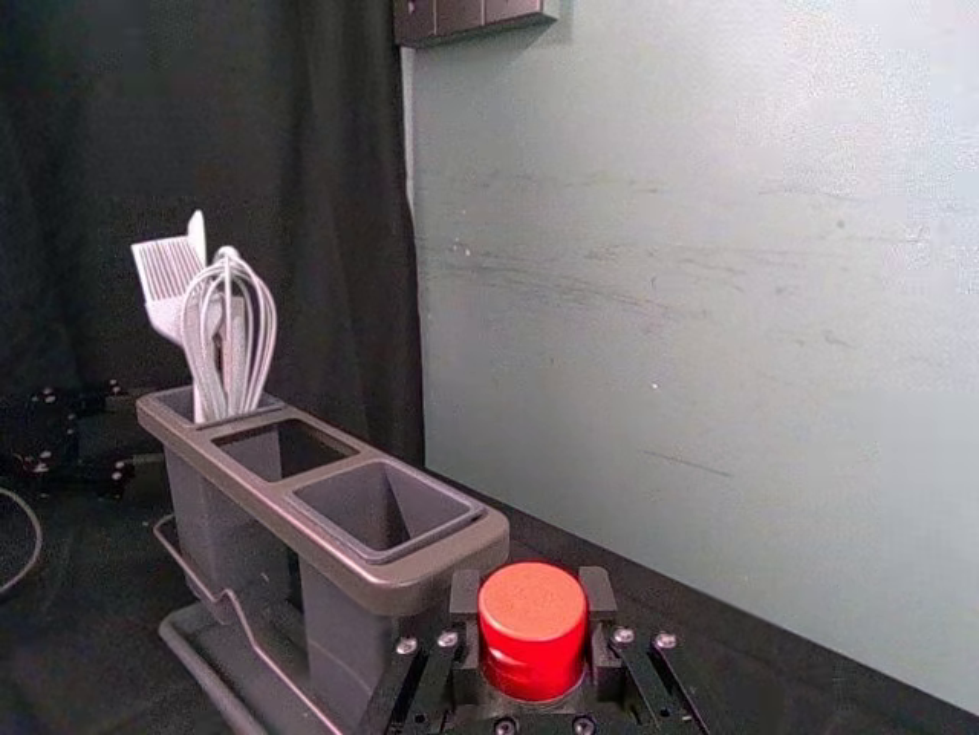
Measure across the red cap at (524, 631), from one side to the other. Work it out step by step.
Actual size ≈ 2.4 cm
Edges: (482, 631), (585, 631)
Size in the image = 585 - 482 = 103 px
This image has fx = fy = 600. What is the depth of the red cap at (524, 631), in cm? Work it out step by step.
Distance = focal length × actual size / size in the image = 600 × 2.4 / 103 = 14.0 cm
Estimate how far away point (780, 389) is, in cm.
65.1
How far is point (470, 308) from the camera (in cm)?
93.1
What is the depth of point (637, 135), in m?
0.695
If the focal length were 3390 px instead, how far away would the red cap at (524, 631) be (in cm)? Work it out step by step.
Distance = focal length × actual size / size in the image = 3390 × 2.4 / 103 = 79.0 cm
